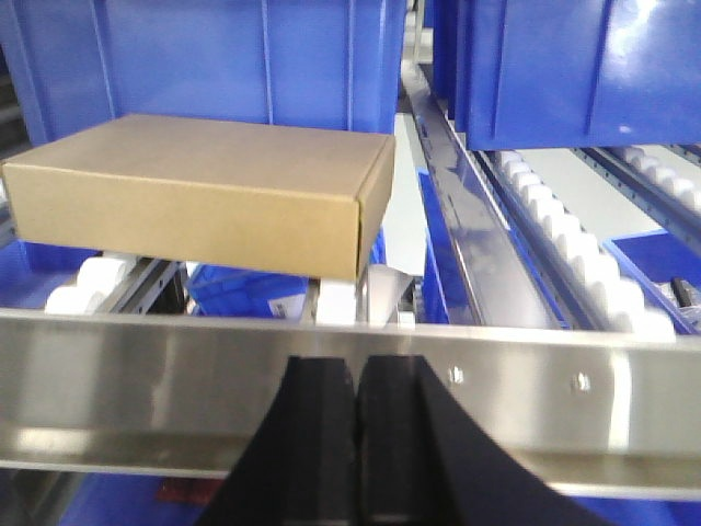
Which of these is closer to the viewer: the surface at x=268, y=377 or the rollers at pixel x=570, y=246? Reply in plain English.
Of the rollers at pixel x=570, y=246 and the surface at x=268, y=377, the one nearer the lens is the surface at x=268, y=377.
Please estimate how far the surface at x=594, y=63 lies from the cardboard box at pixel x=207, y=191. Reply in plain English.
The direct distance between the surface at x=594, y=63 and the cardboard box at pixel x=207, y=191 works out to 0.457 metres.
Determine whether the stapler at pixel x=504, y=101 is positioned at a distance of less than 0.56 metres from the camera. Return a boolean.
I'd need a view that shows the stapler, and this one doesn't.
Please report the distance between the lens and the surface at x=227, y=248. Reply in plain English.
The estimated depth of the surface at x=227, y=248 from the camera is 0.329 metres.
